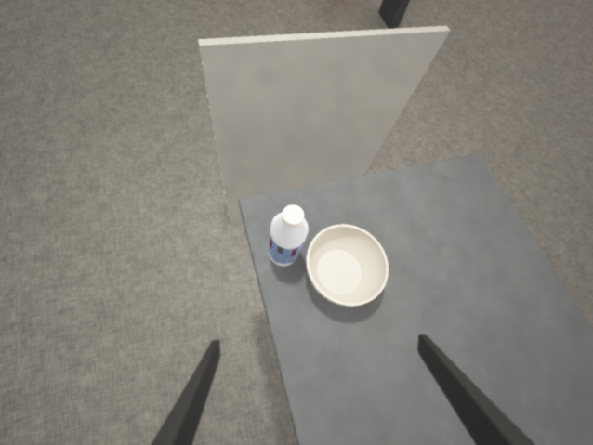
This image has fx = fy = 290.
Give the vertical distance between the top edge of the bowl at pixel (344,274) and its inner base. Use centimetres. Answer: 6 cm.
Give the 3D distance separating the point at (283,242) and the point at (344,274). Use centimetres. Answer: 17 cm.
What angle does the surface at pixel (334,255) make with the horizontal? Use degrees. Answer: 1 deg.
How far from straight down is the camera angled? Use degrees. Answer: 26 deg.
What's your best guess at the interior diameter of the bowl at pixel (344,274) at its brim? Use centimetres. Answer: 14 cm.
